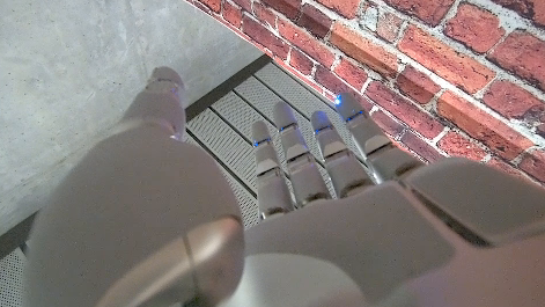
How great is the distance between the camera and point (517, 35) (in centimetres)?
42.4

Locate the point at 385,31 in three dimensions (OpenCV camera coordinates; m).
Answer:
(0.241, -0.240, 0.548)

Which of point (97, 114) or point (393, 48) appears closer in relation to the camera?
point (393, 48)

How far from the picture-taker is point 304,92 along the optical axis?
5.731 feet

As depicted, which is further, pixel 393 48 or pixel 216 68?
pixel 216 68

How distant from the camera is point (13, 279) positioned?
0.977m

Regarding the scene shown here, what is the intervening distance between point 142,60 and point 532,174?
1231 mm

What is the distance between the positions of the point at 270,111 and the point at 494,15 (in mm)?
1222

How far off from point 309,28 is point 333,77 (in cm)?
13.3

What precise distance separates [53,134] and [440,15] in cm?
121.8

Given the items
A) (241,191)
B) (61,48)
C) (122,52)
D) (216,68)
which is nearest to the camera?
(61,48)

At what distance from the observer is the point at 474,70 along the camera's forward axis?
486 mm

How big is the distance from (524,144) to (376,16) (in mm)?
362

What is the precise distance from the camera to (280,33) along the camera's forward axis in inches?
28.19

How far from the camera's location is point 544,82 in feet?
1.432

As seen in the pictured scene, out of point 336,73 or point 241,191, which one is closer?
point 336,73

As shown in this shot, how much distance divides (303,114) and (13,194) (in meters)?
1.408

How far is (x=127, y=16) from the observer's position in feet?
2.880

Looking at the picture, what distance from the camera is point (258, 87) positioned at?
1671 mm

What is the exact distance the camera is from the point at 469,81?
504mm

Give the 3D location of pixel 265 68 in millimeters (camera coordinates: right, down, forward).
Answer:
(-52, -546, 1779)

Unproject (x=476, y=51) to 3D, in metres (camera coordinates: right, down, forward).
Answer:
(0.367, -0.170, 0.469)

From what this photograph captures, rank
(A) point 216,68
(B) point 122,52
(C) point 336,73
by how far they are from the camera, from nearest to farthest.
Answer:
(C) point 336,73 < (B) point 122,52 < (A) point 216,68
